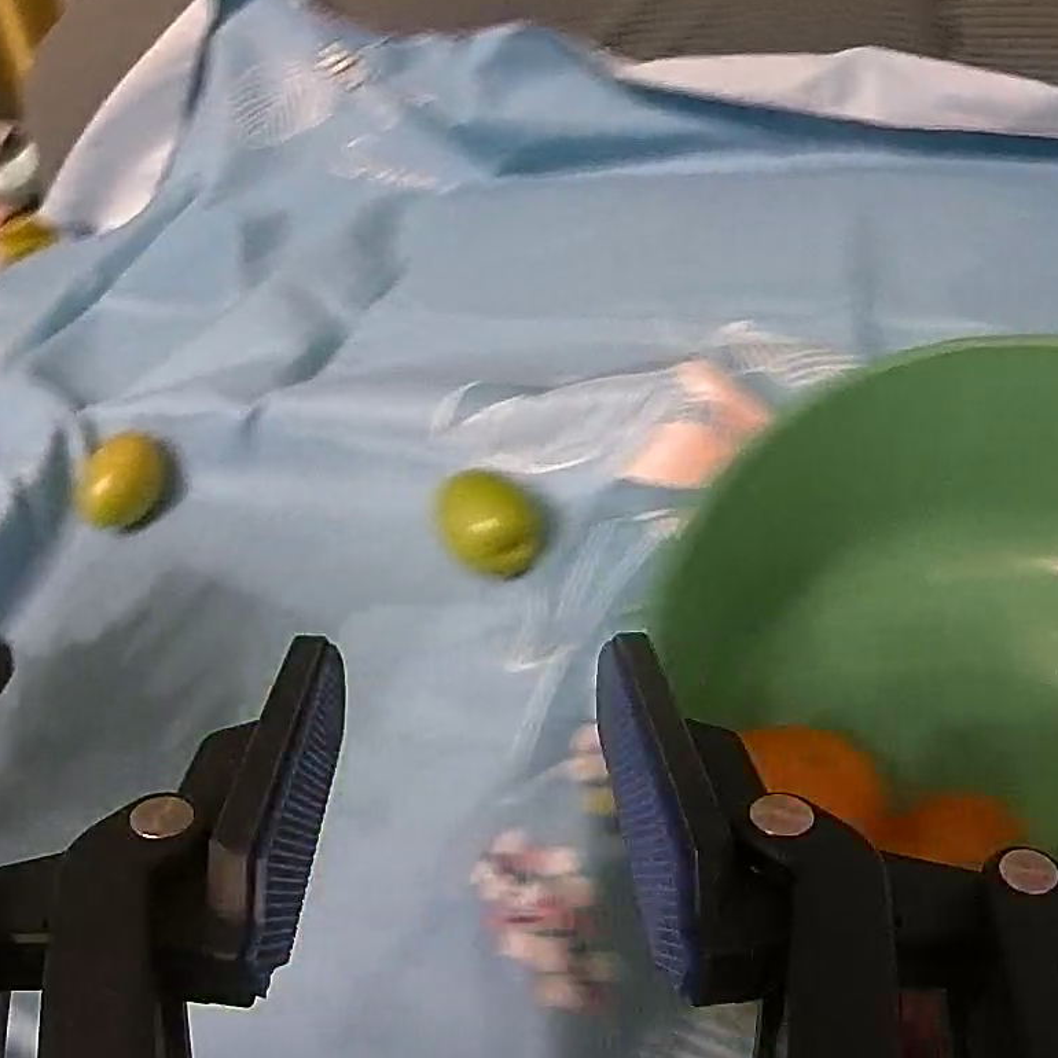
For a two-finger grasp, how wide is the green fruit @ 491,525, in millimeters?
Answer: 39 millimeters
